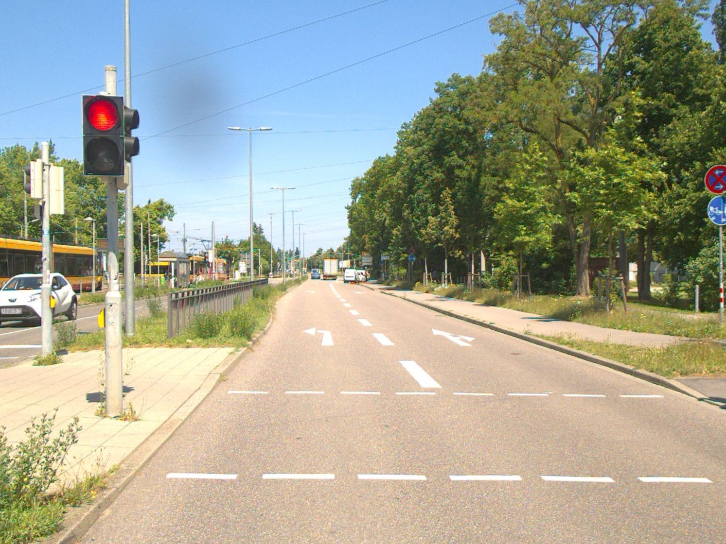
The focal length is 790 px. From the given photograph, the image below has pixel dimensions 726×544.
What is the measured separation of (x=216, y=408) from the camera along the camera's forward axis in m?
8.61

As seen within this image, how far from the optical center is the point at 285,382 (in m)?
10.6

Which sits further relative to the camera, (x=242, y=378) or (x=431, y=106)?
(x=431, y=106)

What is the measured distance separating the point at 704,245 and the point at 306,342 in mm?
20714

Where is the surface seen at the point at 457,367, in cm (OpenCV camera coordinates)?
(150, 145, 1254)

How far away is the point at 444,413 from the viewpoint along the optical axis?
8514 millimetres

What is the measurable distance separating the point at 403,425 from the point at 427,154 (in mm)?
53908

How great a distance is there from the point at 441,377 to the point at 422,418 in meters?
3.22

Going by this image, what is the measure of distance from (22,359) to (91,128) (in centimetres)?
787

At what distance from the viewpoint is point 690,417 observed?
28.0 ft

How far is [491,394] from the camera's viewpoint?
9870 mm

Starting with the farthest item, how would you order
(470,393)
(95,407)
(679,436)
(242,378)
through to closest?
(242,378) > (470,393) > (95,407) > (679,436)

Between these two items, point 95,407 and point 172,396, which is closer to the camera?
point 95,407

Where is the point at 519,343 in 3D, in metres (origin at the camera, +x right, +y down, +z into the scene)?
(3.34, 1.45, 16.90)

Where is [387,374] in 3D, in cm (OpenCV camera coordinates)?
(37, 144, 1157)

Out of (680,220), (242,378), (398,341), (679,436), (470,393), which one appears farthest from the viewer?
(680,220)

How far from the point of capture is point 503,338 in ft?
59.6

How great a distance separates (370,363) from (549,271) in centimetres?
3169

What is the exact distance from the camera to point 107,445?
21.0ft

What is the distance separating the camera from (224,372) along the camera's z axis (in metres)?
10.9

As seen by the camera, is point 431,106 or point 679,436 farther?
point 431,106

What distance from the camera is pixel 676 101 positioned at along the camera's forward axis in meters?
37.3

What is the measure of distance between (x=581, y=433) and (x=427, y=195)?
5201cm
